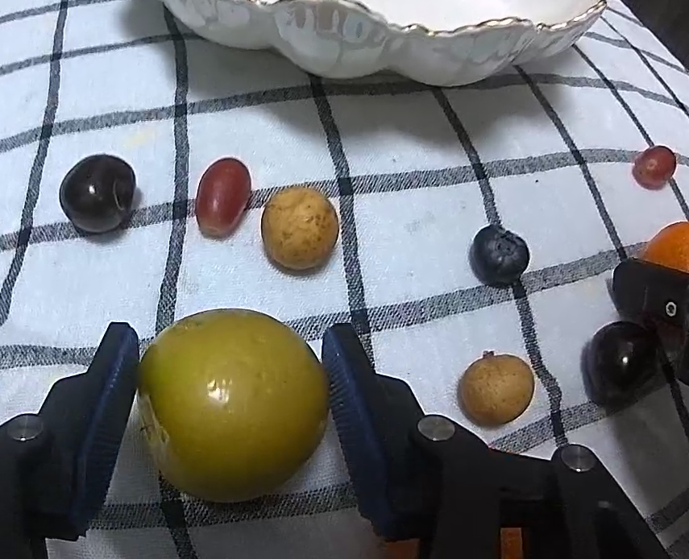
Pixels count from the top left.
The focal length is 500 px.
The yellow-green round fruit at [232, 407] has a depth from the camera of 9.5 centimetres.
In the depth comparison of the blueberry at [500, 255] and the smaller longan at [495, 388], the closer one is the smaller longan.
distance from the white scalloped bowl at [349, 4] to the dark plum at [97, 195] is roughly 10.3 centimetres
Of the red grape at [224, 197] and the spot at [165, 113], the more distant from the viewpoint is the spot at [165, 113].
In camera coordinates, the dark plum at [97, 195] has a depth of 14.6 centimetres.
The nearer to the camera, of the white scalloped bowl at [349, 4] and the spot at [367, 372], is the spot at [367, 372].
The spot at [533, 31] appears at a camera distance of 15.4 centimetres.
